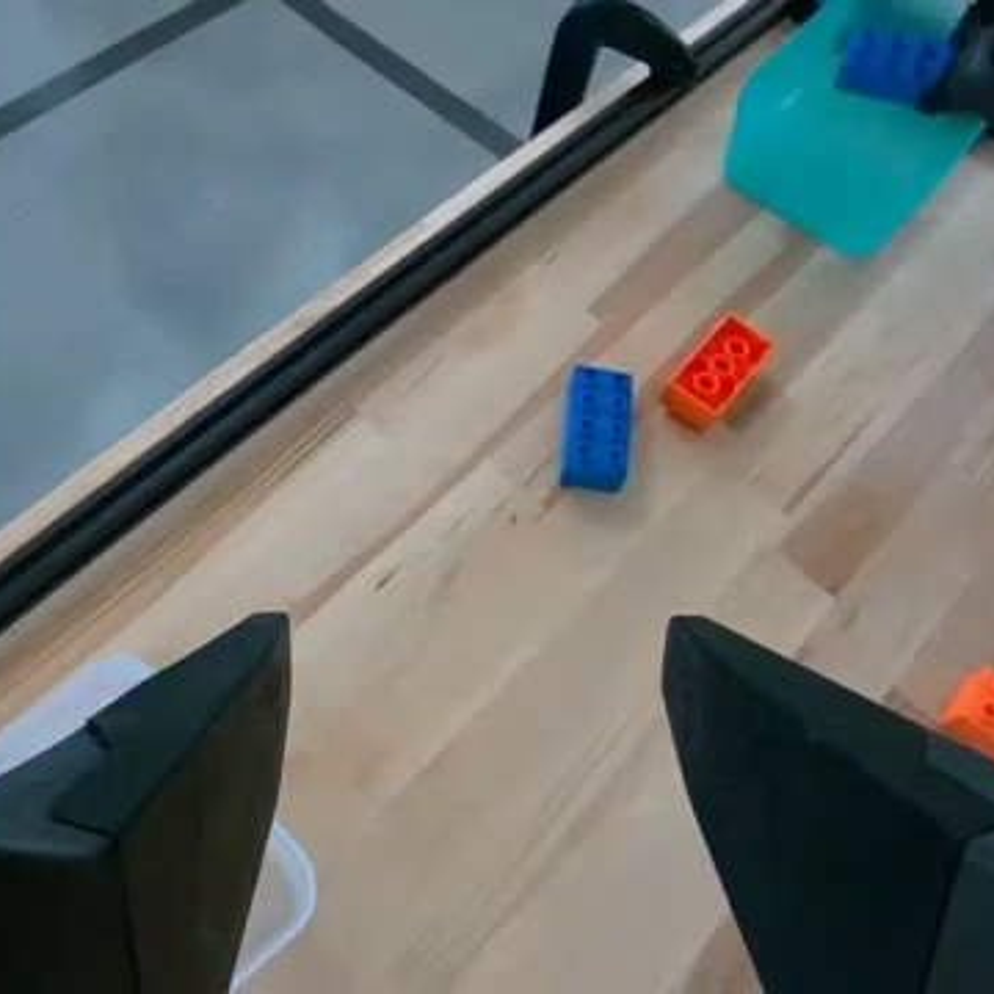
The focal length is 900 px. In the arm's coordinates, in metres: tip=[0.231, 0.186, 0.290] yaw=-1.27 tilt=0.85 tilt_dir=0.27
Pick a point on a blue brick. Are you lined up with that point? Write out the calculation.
Blue brick: at (600, 390)
Spot straight below the gripper: (409, 898)
Gap right in the image ≈ 0.097 m
Gap up in the image ≈ 0.242 m
Image right, in the arm's axes = (cos(yaw), sin(yaw)) = (cos(-1.27), sin(-1.27)) = (0.296, -0.955)
Image up, in the arm's axes = (-sin(yaw), cos(yaw)) = (0.955, 0.296)
Move = gap right × image right + gap up × image up = 0.097 × (0.296, -0.955) + 0.242 × (0.955, 0.296) = (0.260, -0.021) m
New position = tip + move = (0.231, 0.186) + (0.260, -0.021) = (0.491, 0.165) m
Length of the move = √(0.260² + (-0.021)²) = 0.261 m
Lined up (within 0.02 m)? 0.261 ≥ 0.02, so no
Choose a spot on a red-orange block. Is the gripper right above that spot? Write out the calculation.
Red-orange block: at (710, 382)
Spot straight below the gripper: (409, 898)
Gap right in the image ≈ 0.157 m
Gap up in the image ≈ 0.250 m
Image right, in the arm's axes = (cos(yaw), sin(yaw)) = (cos(-1.27), sin(-1.27)) = (0.296, -0.955)
Image up, in the arm's axes = (-sin(yaw), cos(yaw)) = (0.955, 0.296)
Move = gap right × image right + gap up × image up = 0.157 × (0.296, -0.955) + 0.250 × (0.955, 0.296) = (0.285, -0.076) m
New position = tip + move = (0.231, 0.186) + (0.285, -0.076) = (0.516, 0.110) m
Length of the move = √(0.285² + (-0.076)²) = 0.295 m
Lined up (within 0.02 m)? 0.295 ≥ 0.02, so no
